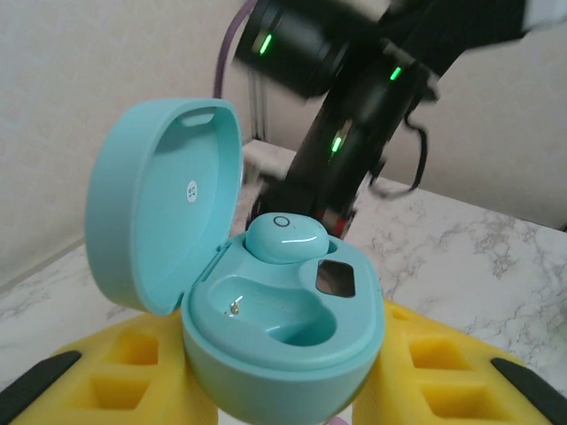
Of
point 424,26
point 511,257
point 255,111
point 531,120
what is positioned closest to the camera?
point 424,26

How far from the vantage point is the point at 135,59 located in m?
0.595

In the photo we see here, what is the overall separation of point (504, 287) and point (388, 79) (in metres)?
0.435

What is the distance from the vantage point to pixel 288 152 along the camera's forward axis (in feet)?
2.793

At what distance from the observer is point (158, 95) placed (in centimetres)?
66.0

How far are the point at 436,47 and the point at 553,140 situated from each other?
0.576 m

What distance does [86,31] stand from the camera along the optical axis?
510mm

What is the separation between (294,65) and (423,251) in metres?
0.451

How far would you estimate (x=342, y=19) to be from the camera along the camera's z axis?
210mm

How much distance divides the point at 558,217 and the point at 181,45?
0.803 metres

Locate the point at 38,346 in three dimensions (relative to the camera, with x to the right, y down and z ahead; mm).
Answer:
(-308, 171, 437)

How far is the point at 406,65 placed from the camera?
0.213m

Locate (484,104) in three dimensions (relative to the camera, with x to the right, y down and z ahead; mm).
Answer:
(382, -203, 646)

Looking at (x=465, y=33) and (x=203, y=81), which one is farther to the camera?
(x=203, y=81)

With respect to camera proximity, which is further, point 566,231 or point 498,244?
point 566,231

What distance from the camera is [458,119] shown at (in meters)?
0.683

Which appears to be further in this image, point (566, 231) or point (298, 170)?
point (566, 231)

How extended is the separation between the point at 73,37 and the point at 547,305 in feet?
2.551

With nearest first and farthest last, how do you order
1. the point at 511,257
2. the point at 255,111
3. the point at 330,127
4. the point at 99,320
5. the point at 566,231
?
the point at 330,127 < the point at 99,320 < the point at 511,257 < the point at 566,231 < the point at 255,111

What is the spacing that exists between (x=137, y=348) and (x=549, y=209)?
815mm

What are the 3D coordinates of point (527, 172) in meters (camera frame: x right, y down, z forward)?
(0.473, -0.077, 0.660)

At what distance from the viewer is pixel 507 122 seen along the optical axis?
63.9 centimetres

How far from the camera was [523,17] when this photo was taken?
0.190 metres
